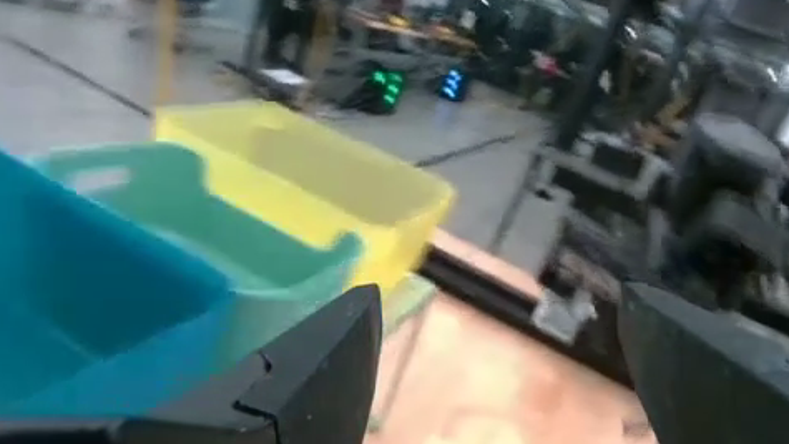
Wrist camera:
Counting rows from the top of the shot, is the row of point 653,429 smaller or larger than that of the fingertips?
larger
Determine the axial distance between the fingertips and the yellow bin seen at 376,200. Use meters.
around 0.311 meters
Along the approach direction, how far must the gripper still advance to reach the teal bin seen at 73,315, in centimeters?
around 10.7 centimeters
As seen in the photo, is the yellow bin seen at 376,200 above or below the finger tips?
above
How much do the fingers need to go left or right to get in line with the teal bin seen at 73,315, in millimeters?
178 millimeters to the left
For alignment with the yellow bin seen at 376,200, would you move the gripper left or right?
left
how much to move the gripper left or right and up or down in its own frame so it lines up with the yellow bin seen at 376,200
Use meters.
0.073 meters to the left, then 0.087 meters down
